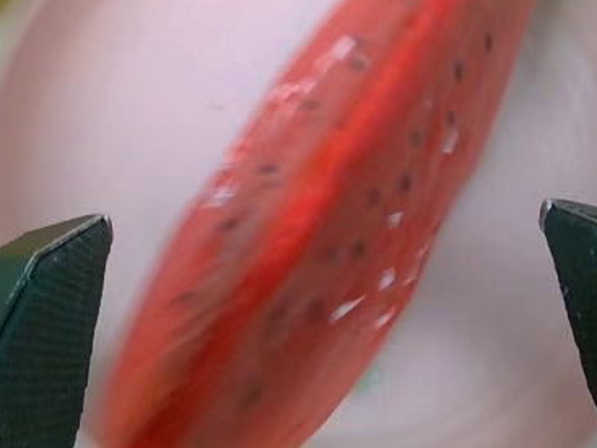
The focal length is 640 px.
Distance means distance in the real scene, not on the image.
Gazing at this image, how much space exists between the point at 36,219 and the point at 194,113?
0.185ft

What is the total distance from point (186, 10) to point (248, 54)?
0.024m

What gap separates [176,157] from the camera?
0.193m

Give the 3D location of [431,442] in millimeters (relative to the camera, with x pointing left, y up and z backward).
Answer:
(-35, -58, -176)

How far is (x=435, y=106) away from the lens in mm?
137

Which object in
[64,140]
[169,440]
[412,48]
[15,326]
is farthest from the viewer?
[64,140]

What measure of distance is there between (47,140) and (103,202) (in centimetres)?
2.5

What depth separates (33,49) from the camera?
18.8 cm

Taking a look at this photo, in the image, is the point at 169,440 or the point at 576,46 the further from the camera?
the point at 576,46

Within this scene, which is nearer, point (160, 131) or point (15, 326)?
point (15, 326)

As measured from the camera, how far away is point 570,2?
19.4cm

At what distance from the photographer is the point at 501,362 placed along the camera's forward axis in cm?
18.2

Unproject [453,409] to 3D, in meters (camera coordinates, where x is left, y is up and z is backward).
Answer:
(-0.042, -0.050, -0.179)

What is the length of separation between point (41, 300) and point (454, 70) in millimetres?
101

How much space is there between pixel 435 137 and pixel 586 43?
0.279ft

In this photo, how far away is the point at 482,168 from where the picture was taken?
0.192 metres

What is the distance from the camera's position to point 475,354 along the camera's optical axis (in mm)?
183

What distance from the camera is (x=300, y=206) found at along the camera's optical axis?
108 mm

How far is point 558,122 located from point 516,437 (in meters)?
0.091

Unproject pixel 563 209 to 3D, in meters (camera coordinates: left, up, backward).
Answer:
(-0.041, 0.002, -0.101)

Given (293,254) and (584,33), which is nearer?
(293,254)

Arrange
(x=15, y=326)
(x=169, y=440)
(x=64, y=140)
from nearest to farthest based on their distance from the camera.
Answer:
(x=15, y=326) < (x=169, y=440) < (x=64, y=140)

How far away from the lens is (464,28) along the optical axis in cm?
13.8
